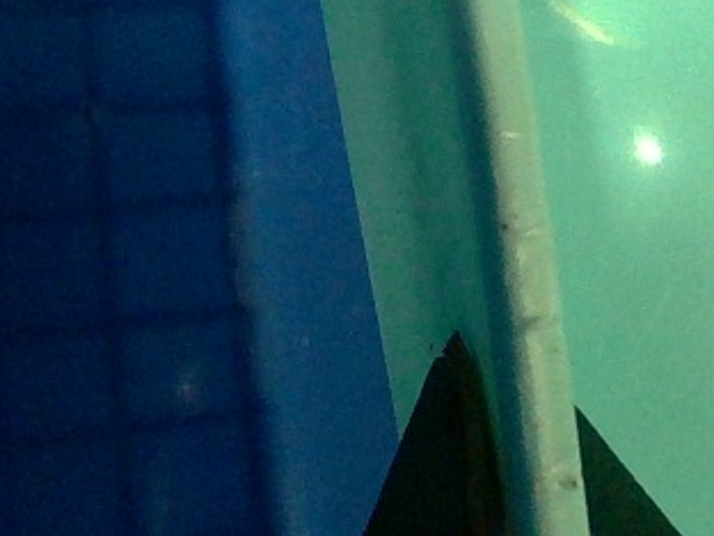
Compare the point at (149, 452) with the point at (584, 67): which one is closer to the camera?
The point at (584, 67)
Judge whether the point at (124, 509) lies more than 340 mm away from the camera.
No
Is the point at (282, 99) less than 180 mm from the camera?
No
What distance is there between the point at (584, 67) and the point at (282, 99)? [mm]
129 mm
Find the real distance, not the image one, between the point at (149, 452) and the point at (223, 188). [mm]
76 mm
